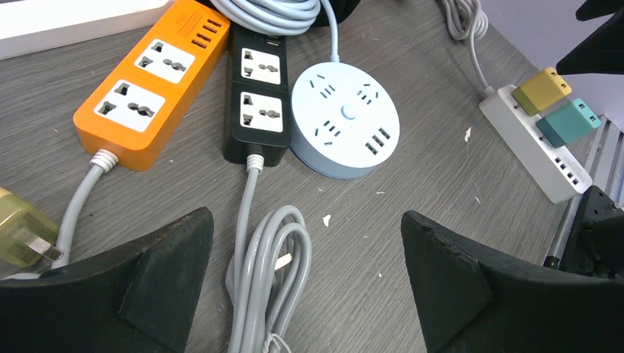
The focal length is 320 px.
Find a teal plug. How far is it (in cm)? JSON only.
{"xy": [572, 120], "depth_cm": 36.3}
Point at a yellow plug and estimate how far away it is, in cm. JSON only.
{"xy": [544, 88], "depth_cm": 37.4}
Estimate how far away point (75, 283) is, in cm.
6.2
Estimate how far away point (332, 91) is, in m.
0.286
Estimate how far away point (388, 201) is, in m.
0.298
